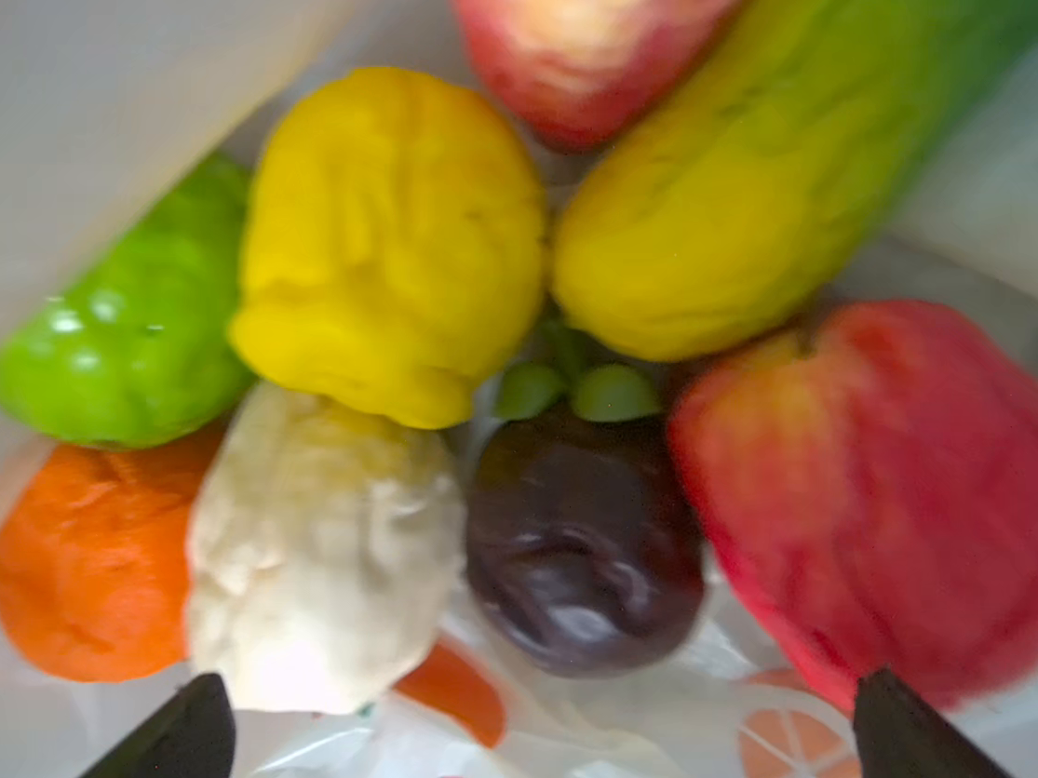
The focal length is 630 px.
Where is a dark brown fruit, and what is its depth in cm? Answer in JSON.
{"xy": [585, 576], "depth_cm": 12.2}
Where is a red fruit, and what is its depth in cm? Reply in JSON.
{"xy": [889, 475], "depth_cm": 9.8}
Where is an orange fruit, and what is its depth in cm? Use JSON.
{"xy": [88, 571], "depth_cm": 15.5}
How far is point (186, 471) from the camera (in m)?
0.157
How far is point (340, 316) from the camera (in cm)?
11.8
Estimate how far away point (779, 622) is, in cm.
10.8
